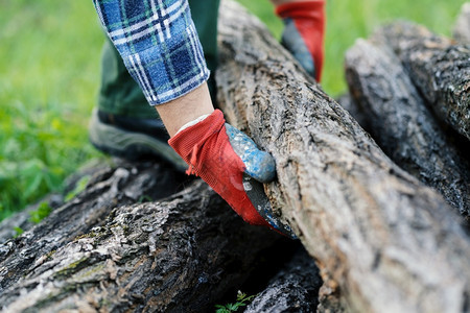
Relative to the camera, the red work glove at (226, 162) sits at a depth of 82 centimetres.
